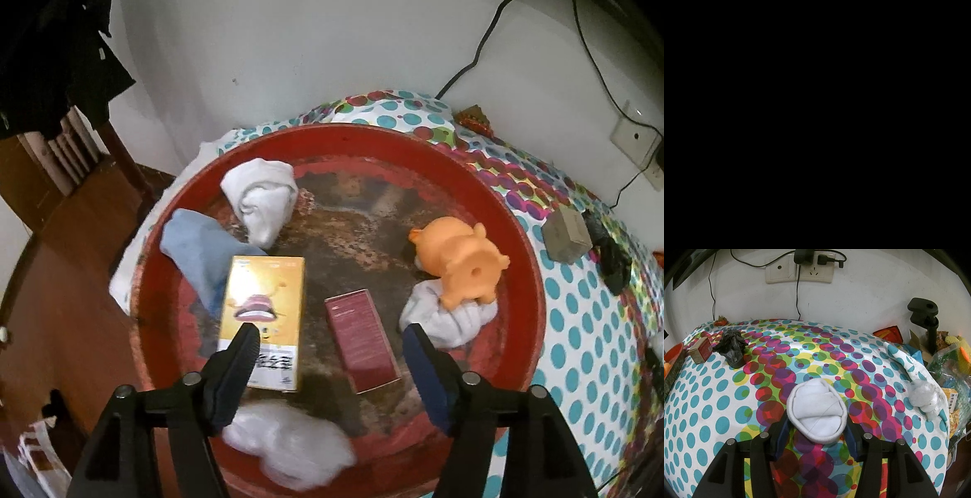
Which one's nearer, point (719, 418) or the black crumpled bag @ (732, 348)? point (719, 418)
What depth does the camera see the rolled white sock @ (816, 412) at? 8.9 cm
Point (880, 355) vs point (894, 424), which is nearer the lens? point (894, 424)
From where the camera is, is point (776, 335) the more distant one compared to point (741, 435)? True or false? true
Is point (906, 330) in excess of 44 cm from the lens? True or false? false
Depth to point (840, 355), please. 20.4 cm
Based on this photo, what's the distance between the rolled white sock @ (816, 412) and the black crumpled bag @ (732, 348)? 17.3 cm
